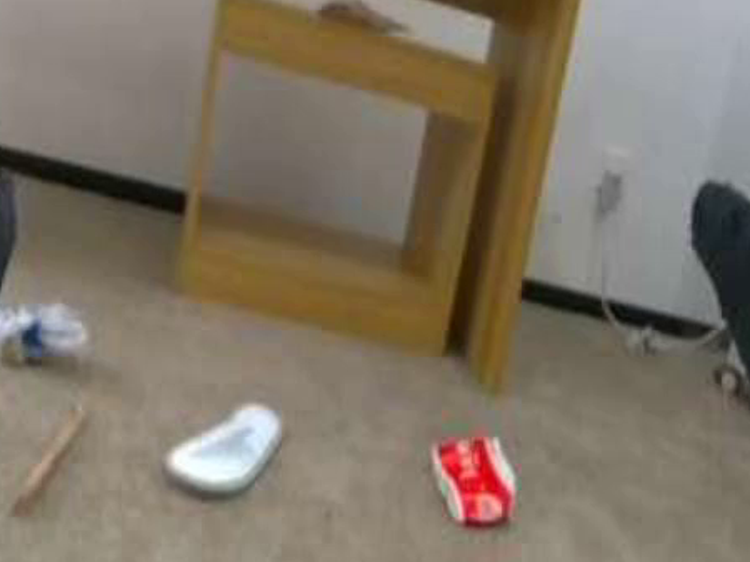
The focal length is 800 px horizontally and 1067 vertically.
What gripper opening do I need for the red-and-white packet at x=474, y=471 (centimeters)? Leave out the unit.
11
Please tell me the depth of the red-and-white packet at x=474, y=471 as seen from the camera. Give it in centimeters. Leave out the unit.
124
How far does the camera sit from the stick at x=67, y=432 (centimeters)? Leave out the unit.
109
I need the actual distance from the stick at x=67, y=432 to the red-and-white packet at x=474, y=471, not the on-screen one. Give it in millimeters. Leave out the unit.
614
